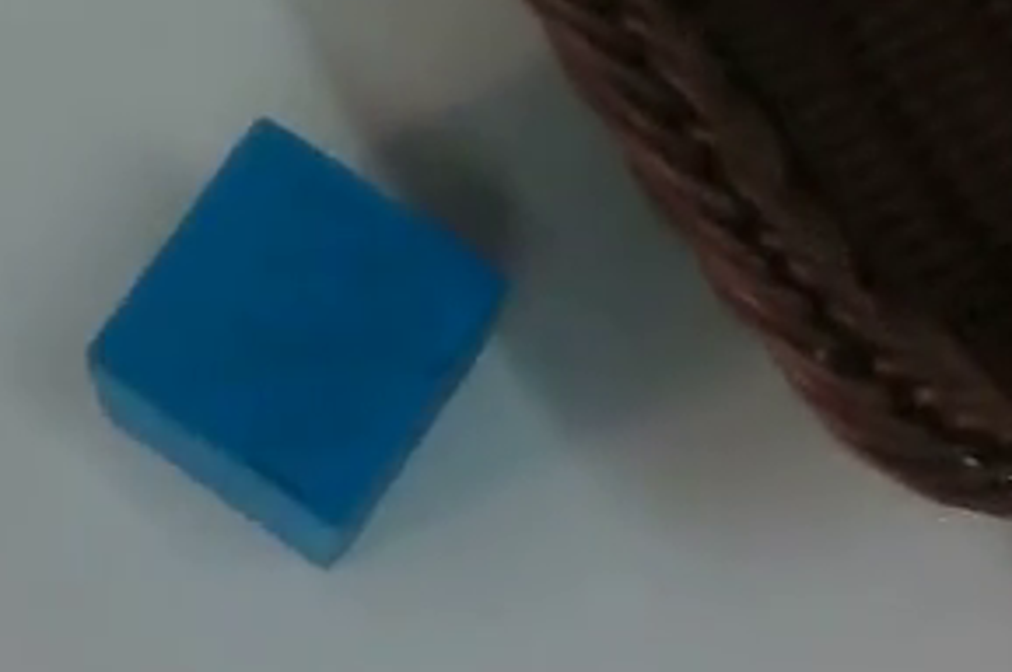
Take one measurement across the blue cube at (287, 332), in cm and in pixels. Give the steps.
True size ≈ 5.0 cm
Edges: (163, 248), (430, 429)
Apparent size = √((430 - 163)² + (429 - 248)²) = 323 px
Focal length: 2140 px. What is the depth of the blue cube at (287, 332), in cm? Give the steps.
Depth = focal length × true size / apparent size = 2140 × 5.0 / 323 = 33.1 cm
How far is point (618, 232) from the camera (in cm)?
38.4
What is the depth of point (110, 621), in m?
0.368
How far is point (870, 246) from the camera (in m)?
0.365
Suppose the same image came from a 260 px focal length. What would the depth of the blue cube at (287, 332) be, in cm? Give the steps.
Depth = focal length × true size / apparent size = 260 × 5.0 / 323 = 4.0 cm
